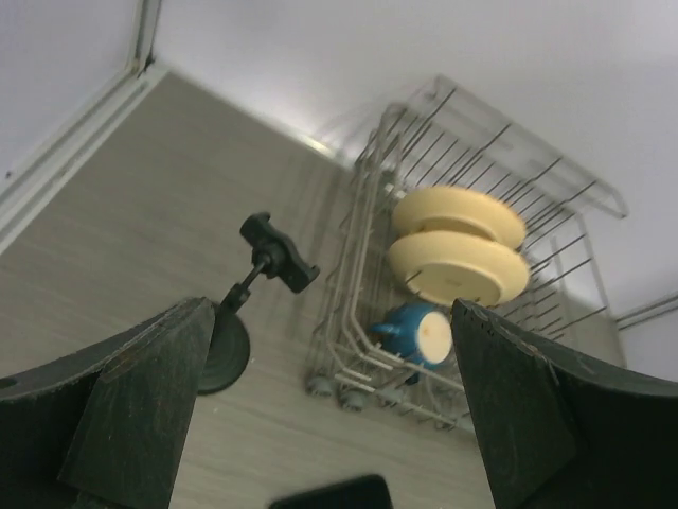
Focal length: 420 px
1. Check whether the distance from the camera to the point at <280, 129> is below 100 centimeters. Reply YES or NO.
YES
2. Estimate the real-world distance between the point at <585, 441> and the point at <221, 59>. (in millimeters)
766 millimeters or so.
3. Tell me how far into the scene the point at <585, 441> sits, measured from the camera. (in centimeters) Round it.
Close to 7 centimeters.
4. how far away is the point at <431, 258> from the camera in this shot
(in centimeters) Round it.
About 54 centimeters.
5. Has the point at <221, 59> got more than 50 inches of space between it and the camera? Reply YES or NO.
NO
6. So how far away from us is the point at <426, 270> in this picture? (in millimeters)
Depth: 567 millimeters.
